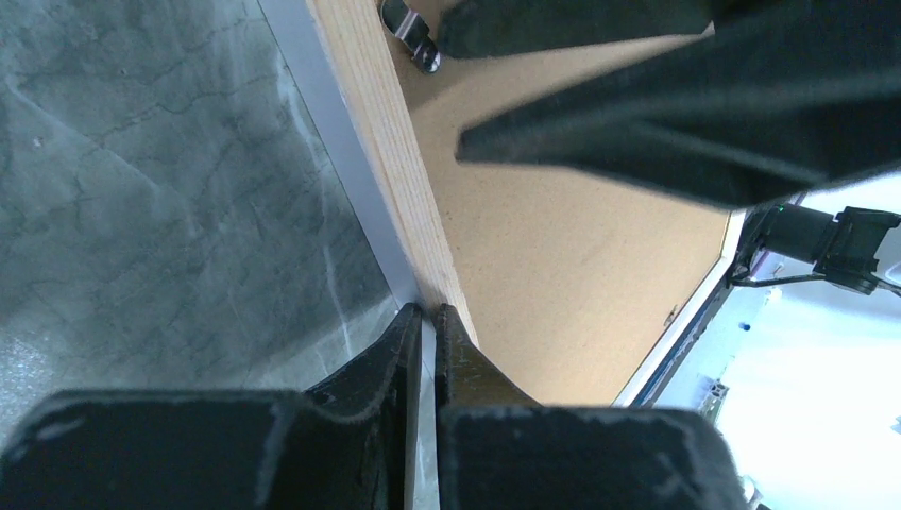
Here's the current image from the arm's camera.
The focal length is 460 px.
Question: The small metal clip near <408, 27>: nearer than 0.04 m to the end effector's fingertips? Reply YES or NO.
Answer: NO.

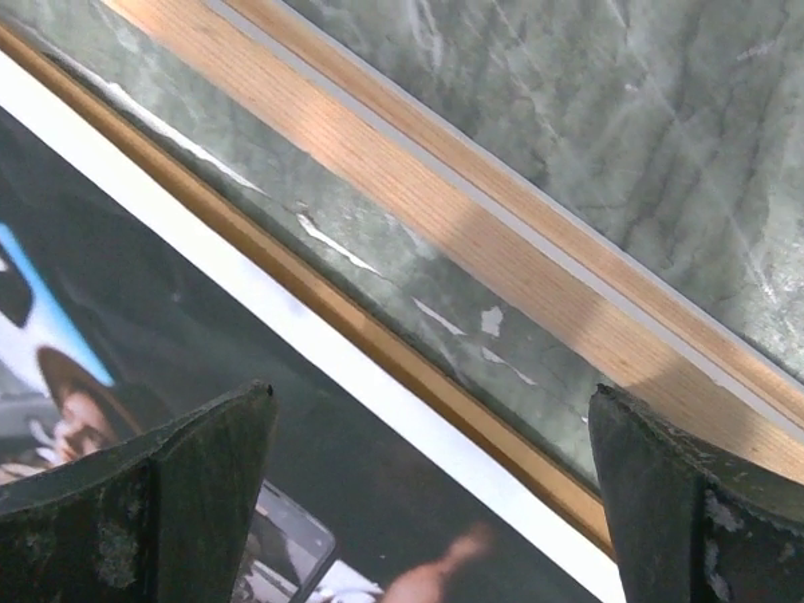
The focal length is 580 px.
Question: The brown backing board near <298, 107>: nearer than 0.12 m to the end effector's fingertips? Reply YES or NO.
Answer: YES.

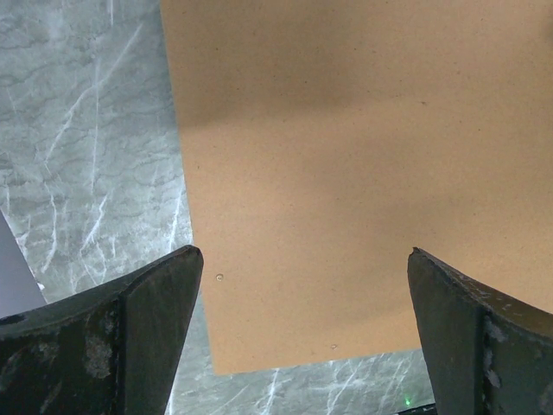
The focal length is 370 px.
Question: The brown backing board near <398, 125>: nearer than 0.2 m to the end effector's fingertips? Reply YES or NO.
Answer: YES.

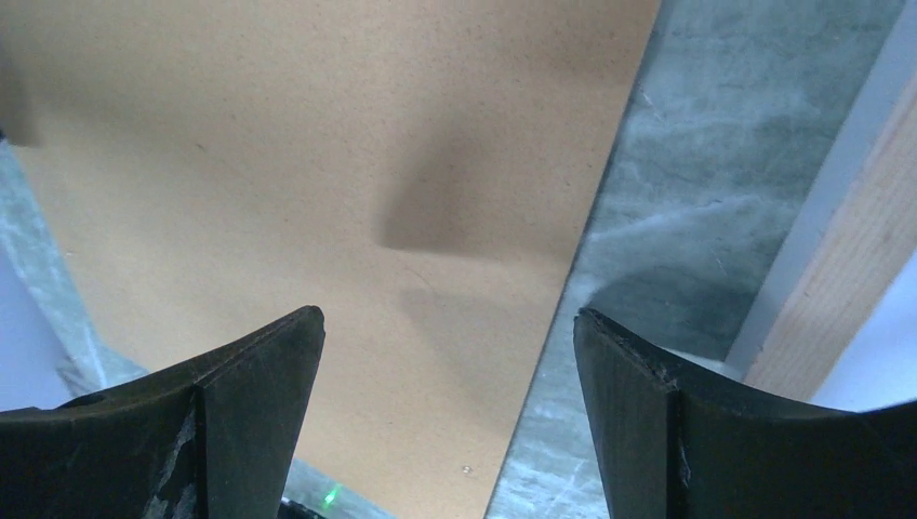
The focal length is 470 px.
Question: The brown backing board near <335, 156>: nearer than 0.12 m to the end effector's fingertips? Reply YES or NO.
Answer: YES.

